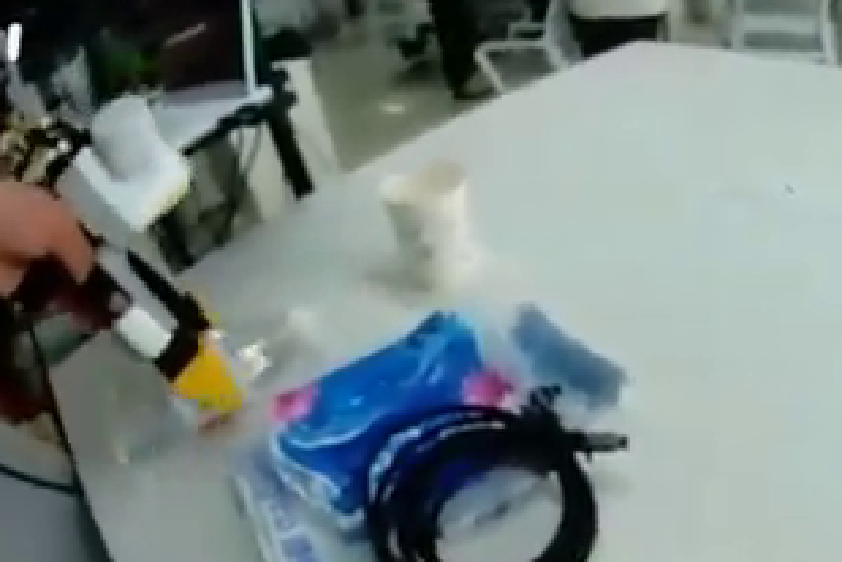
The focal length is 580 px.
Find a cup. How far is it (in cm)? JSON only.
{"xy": [425, 202], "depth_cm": 39.3}
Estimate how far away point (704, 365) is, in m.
0.33
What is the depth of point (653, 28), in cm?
196.1
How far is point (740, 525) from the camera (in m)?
0.24
